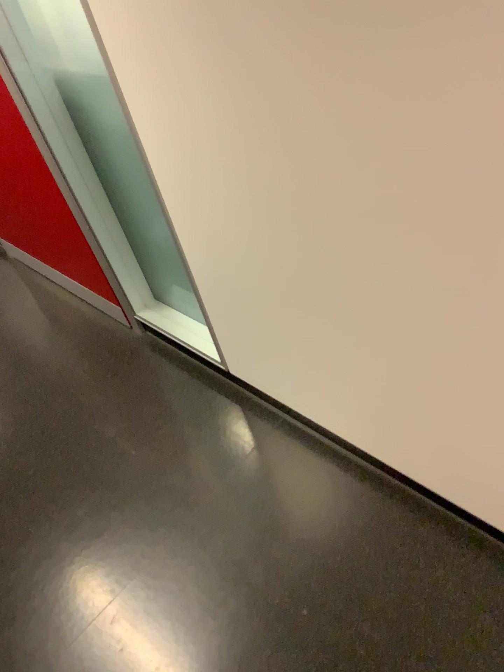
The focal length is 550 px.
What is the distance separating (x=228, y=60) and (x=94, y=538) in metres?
1.15

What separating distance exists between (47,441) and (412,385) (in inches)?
45.7

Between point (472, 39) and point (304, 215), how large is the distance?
39 centimetres

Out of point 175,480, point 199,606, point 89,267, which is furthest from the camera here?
point 89,267

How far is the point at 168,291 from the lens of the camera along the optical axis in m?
1.72

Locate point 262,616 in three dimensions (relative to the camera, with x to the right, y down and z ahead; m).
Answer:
(0.03, 0.61, 1.18)

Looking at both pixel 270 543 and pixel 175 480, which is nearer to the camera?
pixel 270 543

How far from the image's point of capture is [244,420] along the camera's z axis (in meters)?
1.56

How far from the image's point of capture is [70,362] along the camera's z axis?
192 centimetres

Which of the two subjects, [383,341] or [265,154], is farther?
[383,341]

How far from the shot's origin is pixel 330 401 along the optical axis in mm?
1263

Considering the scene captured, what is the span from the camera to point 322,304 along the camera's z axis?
40.7 inches

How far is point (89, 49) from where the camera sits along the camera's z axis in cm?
121

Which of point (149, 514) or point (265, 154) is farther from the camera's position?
point (149, 514)

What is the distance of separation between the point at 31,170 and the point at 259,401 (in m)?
0.99

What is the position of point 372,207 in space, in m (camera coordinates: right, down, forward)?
(0.17, -0.17, 0.79)

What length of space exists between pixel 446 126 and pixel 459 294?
0.80 feet

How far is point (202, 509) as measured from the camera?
139cm

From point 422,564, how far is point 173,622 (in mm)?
553

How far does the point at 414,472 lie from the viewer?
1.20 m

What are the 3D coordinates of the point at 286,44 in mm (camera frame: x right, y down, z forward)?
(45, -363, 709)

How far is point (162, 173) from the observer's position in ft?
3.72

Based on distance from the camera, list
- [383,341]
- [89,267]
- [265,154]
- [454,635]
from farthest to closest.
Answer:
[89,267]
[454,635]
[383,341]
[265,154]
